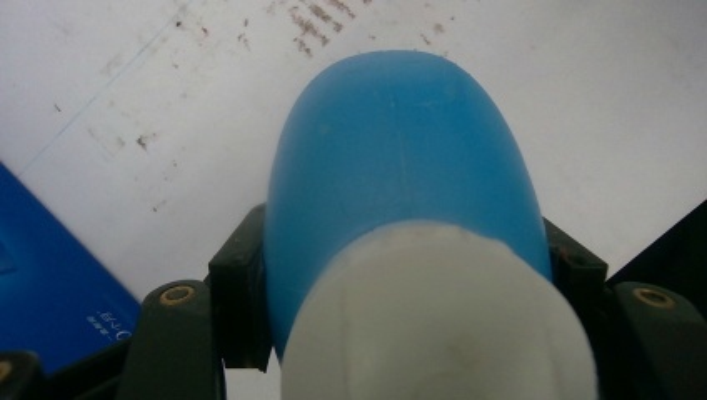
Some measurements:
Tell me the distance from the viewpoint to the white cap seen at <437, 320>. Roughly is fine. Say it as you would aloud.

Fifty-three millimetres

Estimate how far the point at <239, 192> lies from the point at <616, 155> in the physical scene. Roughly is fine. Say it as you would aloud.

Two hundred thirty-three millimetres

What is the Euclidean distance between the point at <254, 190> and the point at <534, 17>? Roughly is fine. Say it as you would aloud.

One hundred ninety-nine millimetres

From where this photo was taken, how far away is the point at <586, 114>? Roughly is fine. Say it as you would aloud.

Two hundred seventeen millimetres

